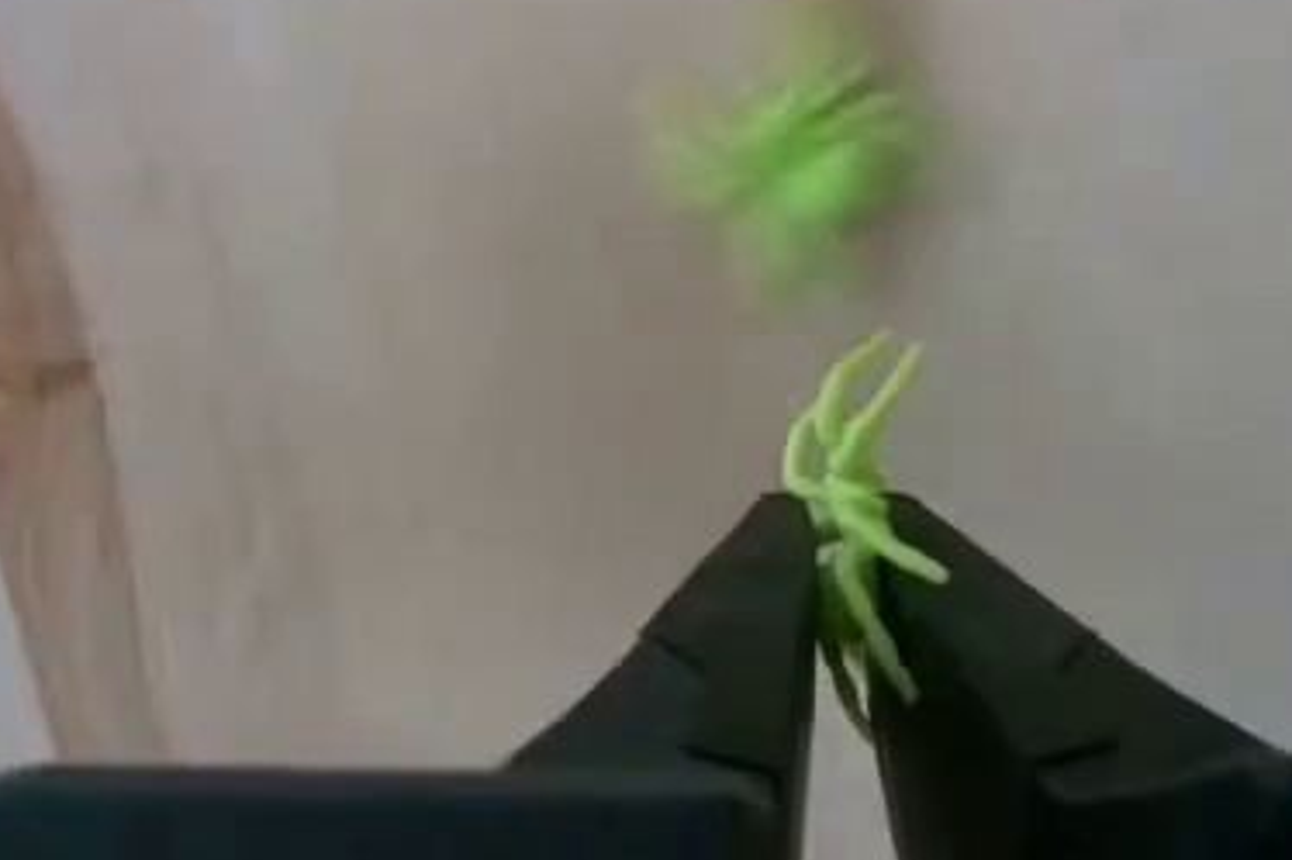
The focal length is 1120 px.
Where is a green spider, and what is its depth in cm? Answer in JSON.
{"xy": [789, 170], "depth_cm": 12.7}
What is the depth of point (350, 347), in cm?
12.5
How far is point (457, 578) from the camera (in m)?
0.129
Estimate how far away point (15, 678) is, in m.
0.125
